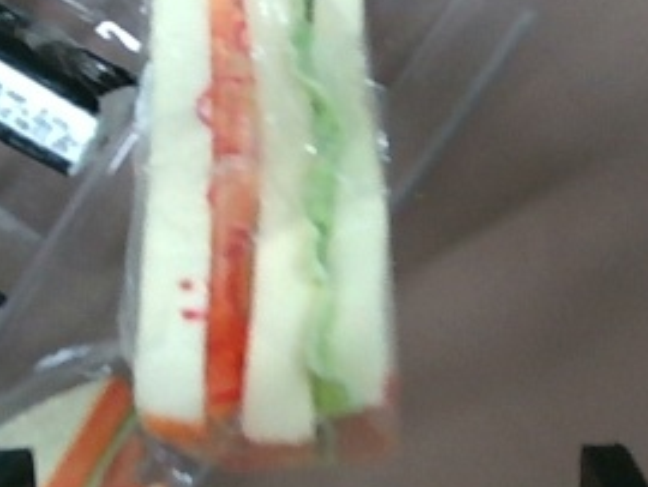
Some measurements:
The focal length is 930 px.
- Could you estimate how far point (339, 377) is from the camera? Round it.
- around 17 centimeters
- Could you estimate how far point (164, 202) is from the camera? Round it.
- around 18 centimeters
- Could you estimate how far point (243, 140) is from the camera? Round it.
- around 19 centimeters
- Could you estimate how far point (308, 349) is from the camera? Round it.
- around 17 centimeters
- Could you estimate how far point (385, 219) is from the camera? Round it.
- around 20 centimeters
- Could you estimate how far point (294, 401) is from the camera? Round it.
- around 17 centimeters
